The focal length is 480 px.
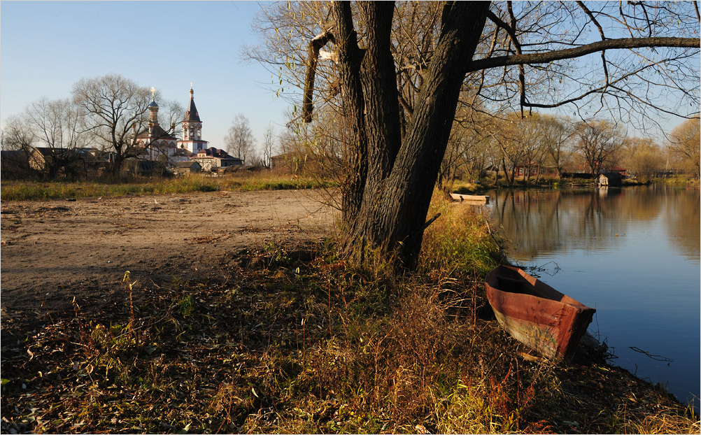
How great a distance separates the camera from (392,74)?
6906 millimetres

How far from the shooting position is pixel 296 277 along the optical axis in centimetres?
675

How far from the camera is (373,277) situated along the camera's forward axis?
681 centimetres

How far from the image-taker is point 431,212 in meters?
11.1

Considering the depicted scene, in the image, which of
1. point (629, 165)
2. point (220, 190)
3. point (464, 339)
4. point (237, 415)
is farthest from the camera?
point (629, 165)

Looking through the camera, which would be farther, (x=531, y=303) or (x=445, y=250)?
(x=445, y=250)

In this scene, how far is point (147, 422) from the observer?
370cm

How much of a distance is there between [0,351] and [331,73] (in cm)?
584

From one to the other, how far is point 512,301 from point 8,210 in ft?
38.7

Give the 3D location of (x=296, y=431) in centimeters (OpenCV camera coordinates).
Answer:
(-42, 168, 375)

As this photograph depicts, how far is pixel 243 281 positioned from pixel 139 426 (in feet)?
9.18

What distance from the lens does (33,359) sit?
161 inches

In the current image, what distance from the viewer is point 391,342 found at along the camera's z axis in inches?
188

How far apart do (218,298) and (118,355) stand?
150 centimetres

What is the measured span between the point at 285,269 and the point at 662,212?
2552 centimetres

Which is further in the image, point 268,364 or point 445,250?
point 445,250

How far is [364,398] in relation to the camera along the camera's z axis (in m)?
4.15

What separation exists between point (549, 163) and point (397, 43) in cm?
5858

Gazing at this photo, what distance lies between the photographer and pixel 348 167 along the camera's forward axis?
7.42m

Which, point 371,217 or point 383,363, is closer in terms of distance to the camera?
point 383,363

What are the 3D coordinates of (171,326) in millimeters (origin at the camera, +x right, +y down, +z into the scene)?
(-1851, 1134, 4973)

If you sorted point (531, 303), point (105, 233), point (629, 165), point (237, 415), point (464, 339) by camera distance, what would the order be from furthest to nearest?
1. point (629, 165)
2. point (105, 233)
3. point (531, 303)
4. point (464, 339)
5. point (237, 415)

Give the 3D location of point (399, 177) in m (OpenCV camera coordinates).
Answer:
(0.67, -0.55, 6.63)
